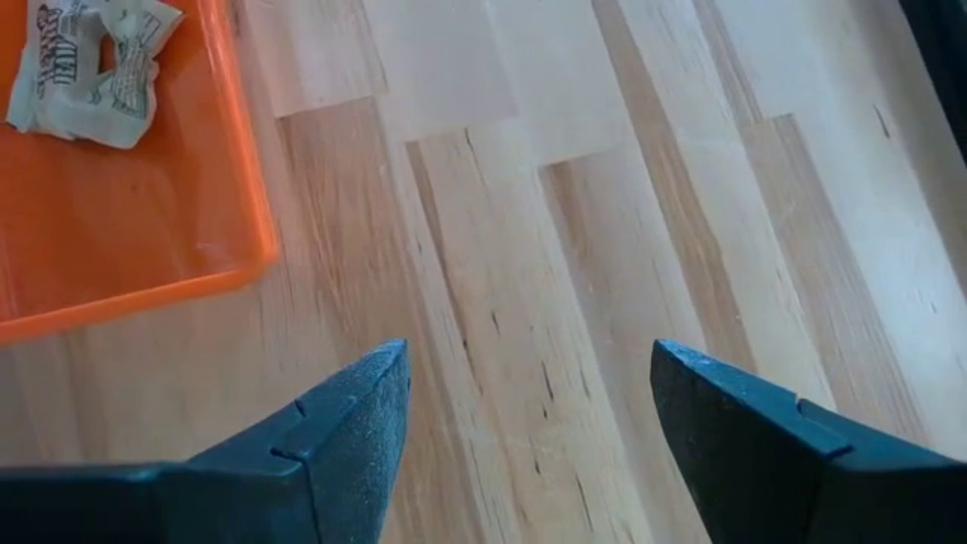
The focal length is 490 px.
Measured at the fingertips, my distance to the orange bin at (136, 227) is 15.4 centimetres.
